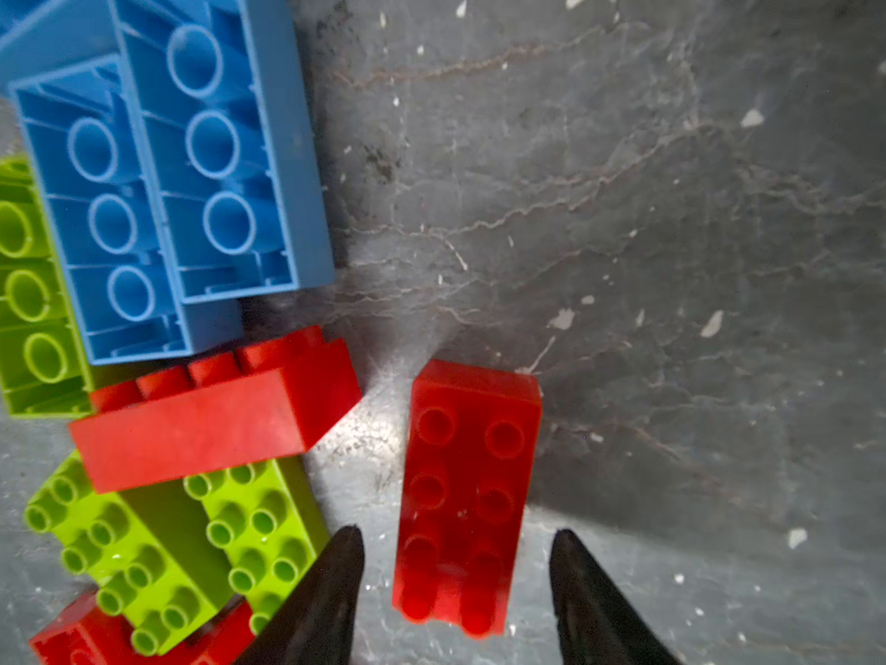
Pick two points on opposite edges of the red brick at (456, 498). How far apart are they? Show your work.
Real size ≈ 2.9 cm
Opposite edges: (403, 490), (523, 510)
Size in pixels = √((523 − 403)² + (510 − 490)²) = 122 px
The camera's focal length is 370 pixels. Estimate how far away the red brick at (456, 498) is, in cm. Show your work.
Distance = focal length × real size / size in pixels = 370 × 2.9 / 122 = 8.8 cm
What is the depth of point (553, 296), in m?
0.100
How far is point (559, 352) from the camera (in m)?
0.103
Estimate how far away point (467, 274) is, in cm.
10.2
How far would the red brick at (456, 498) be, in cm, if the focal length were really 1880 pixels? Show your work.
Distance = focal length × real size / size in pixels = 1880 × 2.9 / 122 = 44.7 cm
